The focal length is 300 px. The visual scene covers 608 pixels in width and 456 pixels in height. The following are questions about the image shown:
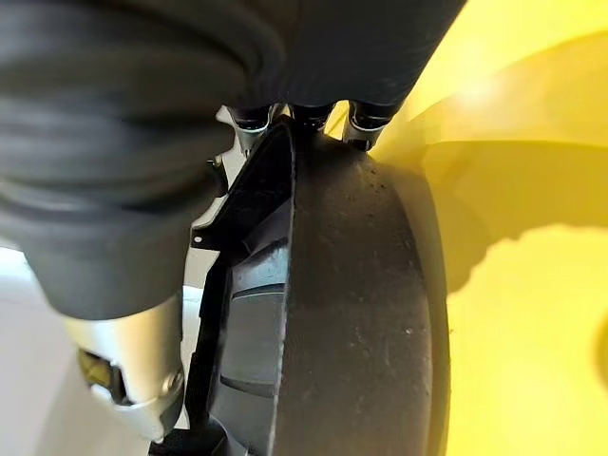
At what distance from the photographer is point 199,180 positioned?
0.062 m

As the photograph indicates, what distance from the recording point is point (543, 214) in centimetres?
10.6

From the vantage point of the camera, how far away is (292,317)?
7.1 centimetres

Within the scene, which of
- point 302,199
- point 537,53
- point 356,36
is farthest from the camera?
point 537,53

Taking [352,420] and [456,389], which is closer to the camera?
[352,420]

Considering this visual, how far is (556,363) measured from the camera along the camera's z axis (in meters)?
0.095

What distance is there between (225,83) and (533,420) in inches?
5.21

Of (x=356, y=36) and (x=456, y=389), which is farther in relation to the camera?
(x=456, y=389)

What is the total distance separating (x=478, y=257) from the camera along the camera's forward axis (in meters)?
0.120

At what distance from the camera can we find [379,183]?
0.109 metres

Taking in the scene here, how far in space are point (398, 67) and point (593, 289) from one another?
0.090 meters

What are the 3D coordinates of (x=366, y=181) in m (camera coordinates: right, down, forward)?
(0.027, -0.021, 0.105)

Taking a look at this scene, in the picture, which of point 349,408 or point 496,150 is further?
point 496,150

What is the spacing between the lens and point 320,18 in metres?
0.055

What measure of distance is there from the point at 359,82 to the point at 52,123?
67 mm

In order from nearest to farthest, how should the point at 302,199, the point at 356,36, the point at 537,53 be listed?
the point at 356,36 < the point at 302,199 < the point at 537,53

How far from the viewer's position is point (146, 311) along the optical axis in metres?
0.072

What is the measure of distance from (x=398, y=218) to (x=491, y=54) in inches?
3.86

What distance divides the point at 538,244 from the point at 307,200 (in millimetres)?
85

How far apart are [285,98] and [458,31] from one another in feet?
0.428

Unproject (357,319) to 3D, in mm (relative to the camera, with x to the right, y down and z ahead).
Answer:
(18, 21, 80)

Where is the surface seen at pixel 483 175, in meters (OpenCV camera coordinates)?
(0.081, -0.028, 0.127)

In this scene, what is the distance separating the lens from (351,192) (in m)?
0.099
